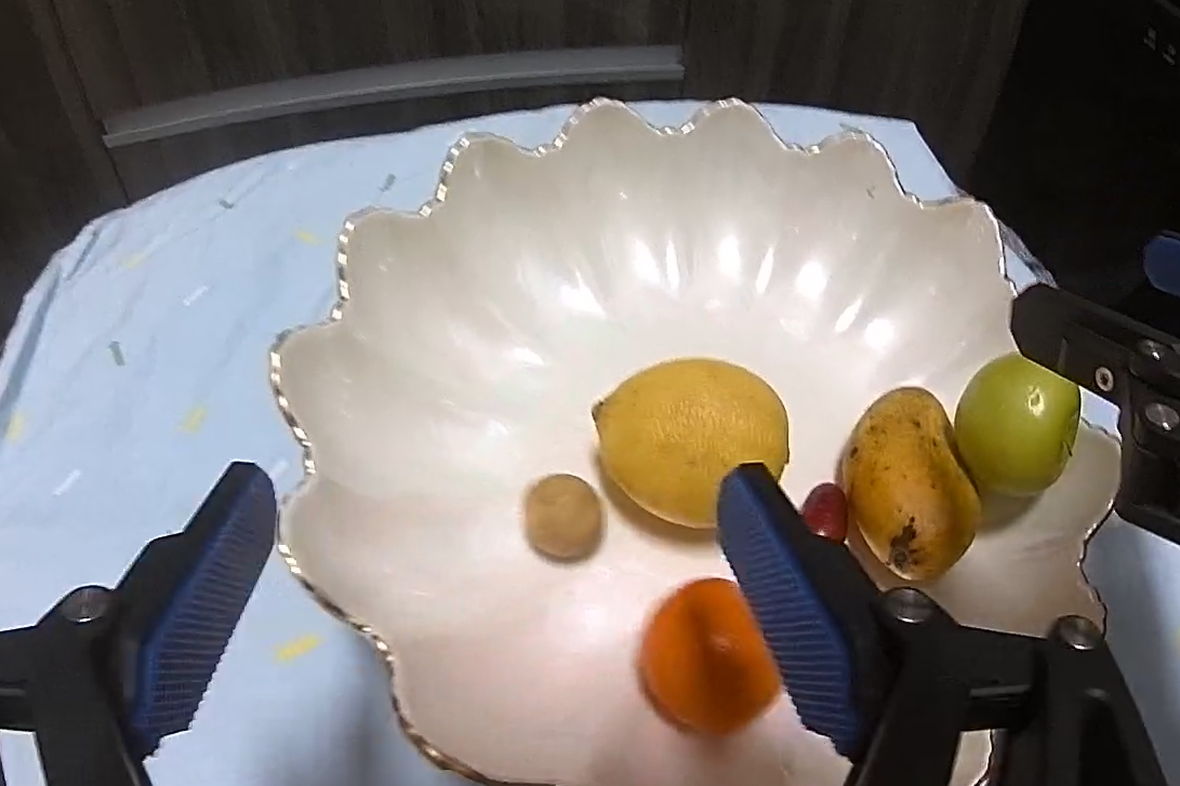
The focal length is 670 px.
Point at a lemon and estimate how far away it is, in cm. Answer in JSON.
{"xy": [689, 438], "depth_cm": 18.0}
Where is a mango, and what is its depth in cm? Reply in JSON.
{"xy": [907, 497], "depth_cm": 17.3}
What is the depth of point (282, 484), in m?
0.232
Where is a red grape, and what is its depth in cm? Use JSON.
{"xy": [826, 511], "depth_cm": 19.1}
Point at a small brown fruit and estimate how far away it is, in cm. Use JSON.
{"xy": [565, 517], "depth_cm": 19.5}
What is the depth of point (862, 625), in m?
0.067
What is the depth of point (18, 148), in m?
0.564
